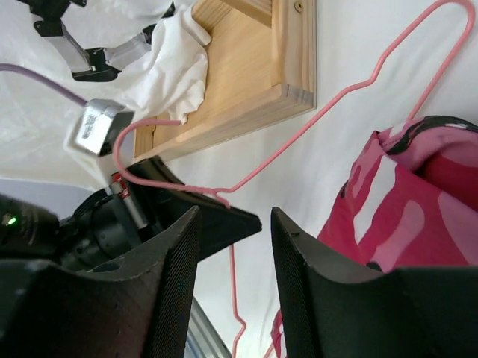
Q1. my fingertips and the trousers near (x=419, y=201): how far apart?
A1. About 10.7 cm.

